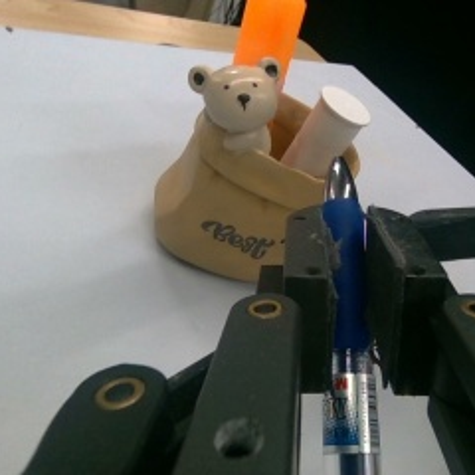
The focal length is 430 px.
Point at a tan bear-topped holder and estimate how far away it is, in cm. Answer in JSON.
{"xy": [228, 192], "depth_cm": 18.7}
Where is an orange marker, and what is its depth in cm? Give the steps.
Position in the image: (262, 32)
Opposite edges: (240, 32), (294, 46)
Span in pixels = √((294 - 240)² + (46 - 32)²) = 56 px
True span ≈ 2.5 cm
Depth = focal length × true span / span in pixels = 430 × 2.5 / 56 = 19.2 cm
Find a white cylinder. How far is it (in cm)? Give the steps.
Position in the image: (337, 119)
Opposite edges: (305, 122), (348, 147)
Span in pixels = √((348 - 305)² + (147 - 122)²) = 50 px
True span ≈ 2.3 cm
Depth = focal length × true span / span in pixels = 430 × 2.3 / 50 = 19.8 cm
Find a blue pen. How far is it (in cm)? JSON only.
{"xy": [351, 426], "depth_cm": 7.8}
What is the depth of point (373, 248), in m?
0.090
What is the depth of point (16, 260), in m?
0.181
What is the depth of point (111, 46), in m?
0.330
